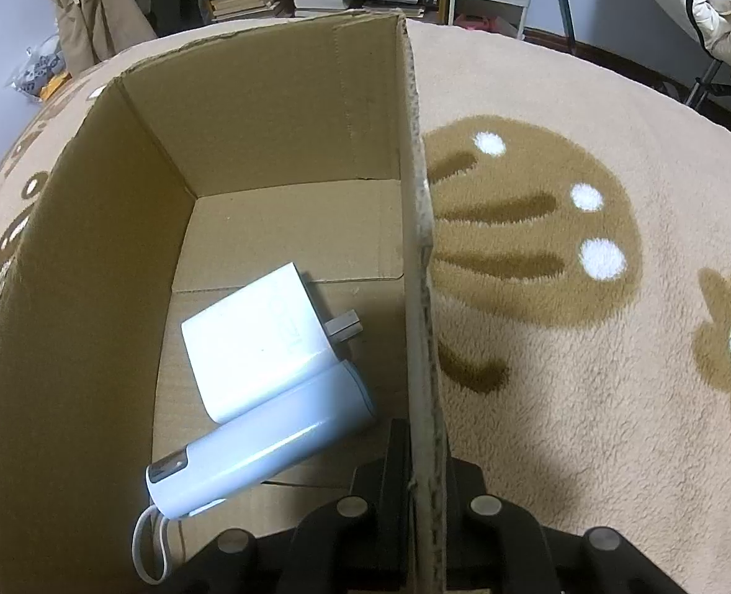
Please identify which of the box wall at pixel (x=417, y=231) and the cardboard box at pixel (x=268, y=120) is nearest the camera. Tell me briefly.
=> Pretty sure it's the box wall.
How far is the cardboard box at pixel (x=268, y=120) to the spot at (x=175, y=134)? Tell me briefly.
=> Roughly 2.2 inches.
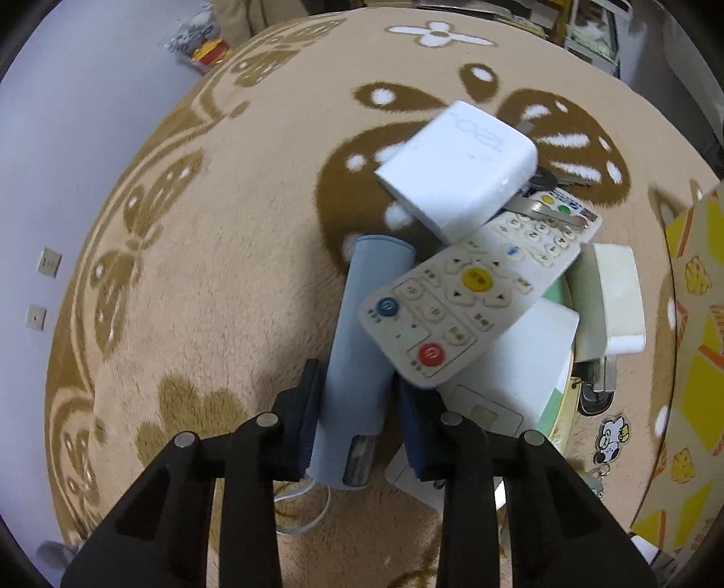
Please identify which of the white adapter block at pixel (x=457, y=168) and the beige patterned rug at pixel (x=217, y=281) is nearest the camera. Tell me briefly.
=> Pretty sure it's the white adapter block.
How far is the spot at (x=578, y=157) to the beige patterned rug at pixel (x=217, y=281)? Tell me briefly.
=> Roughly 9.9 inches.
